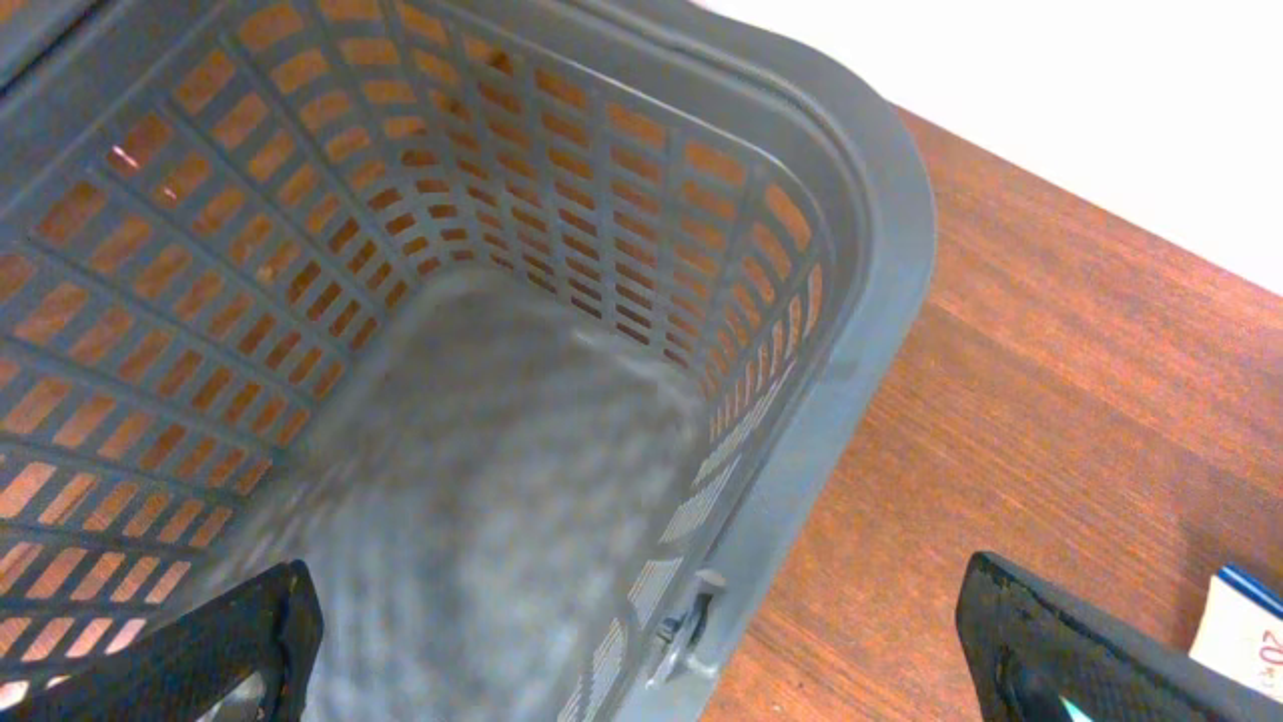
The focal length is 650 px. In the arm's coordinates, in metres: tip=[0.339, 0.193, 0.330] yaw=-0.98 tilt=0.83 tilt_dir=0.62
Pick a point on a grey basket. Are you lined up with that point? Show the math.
Grey basket: at (233, 273)
Spot straight below the gripper: (649, 602)
Gap right in the picture: about -0.210 m
Gap up in the picture: about 0.154 m
Picture right, in the arm's axes = (cos(yaw), sin(yaw)) = (cos(-0.98), sin(-0.98)) = (0.557, -0.830)
Picture up, in the arm's axes = (-sin(yaw), cos(yaw)) = (0.830, 0.557)
Move = gap right * picture right + gap up * picture up = -0.210 * (0.557, -0.830) + 0.154 * (0.830, 0.557) = (0.011, 0.260) m
New position = tip + move = (0.339, 0.193) + (0.011, 0.260) = (0.350, 0.453) m
Distance to move = sqrt(0.011^2 + 0.260^2) = 0.260 m
Lined up (within 0.02 m)? 0.260 >= 0.02, so no
